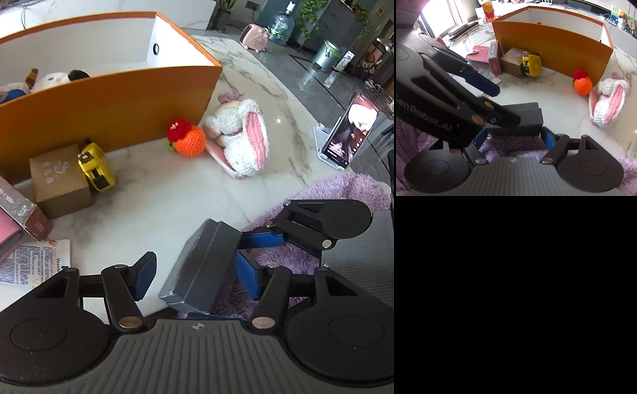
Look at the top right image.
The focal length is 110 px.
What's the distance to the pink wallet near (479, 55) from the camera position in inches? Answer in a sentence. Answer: That's 11.1 inches.
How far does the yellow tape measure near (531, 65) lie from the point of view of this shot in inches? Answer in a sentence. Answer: It's 9.1 inches away.
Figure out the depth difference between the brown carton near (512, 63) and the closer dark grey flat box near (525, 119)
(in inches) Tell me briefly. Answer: By about 4.7 inches.
